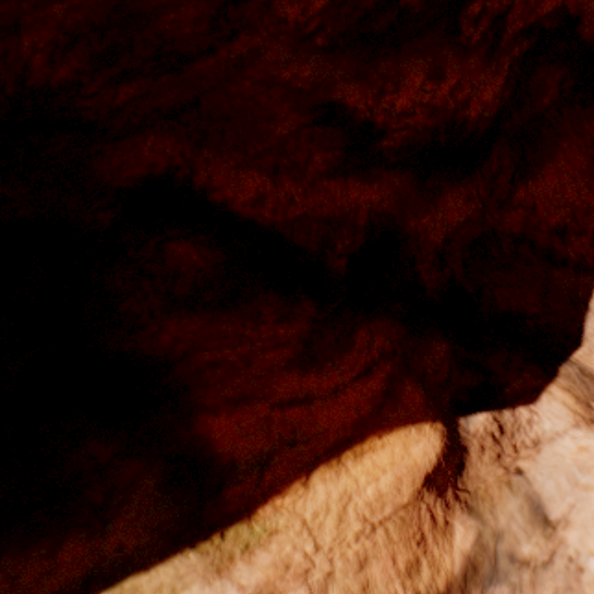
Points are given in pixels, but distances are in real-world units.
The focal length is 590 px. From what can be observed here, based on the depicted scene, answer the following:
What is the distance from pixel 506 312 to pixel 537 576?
162 centimetres

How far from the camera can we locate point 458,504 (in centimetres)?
302

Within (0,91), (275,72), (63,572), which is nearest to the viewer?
(63,572)

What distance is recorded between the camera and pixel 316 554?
2.84 metres

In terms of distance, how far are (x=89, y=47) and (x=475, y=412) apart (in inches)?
112

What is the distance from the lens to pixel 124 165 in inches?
130

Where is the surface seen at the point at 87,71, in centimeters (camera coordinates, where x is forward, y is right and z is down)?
(330, -108, -120)

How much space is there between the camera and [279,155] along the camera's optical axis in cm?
355

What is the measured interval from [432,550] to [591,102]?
3.35 metres

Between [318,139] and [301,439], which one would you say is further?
[318,139]

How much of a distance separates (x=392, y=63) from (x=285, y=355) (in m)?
2.00

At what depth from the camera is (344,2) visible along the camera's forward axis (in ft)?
11.4

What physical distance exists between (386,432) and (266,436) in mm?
612

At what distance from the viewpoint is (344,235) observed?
3.62 meters

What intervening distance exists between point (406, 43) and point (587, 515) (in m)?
2.99

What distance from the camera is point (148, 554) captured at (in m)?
2.77

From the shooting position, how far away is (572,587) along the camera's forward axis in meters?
2.79

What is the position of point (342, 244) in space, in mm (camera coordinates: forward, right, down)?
(3602, 291, -324)

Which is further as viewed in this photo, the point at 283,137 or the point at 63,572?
the point at 283,137

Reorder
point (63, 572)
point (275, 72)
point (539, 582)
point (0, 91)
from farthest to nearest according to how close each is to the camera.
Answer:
point (275, 72)
point (0, 91)
point (539, 582)
point (63, 572)

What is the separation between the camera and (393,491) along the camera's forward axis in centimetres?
301

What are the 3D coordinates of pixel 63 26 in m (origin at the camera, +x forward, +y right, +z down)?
(3.20, -1.17, -1.39)

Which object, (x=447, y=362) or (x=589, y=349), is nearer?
(x=447, y=362)
